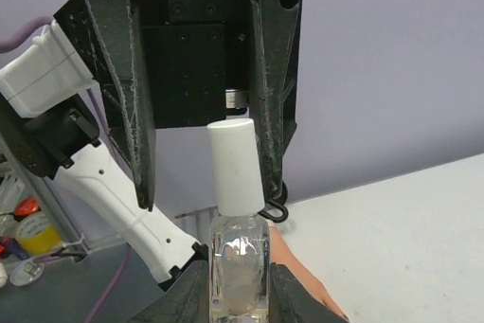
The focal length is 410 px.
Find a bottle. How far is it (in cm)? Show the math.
Pixel: (240, 227)
Opposite edges: (211, 225), (267, 224)
Span in pixels = √((267 - 211)² + (225 - 224)²) = 56 px
True span ≈ 1.8 cm
Distance from the camera = focal length × true span / span in pixels = 410 × 1.8 / 56 = 13.2 cm
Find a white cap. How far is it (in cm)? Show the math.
Pixel: (231, 133)
Opposite edges: (229, 119), (242, 215)
Span in pixels = √((242 - 229)² + (215 - 119)²) = 97 px
True span ≈ 3.0 cm
Distance from the camera = focal length × true span / span in pixels = 410 × 3.0 / 97 = 12.7 cm
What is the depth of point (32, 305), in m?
0.761
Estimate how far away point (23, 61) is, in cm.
38.9
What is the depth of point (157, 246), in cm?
52.9
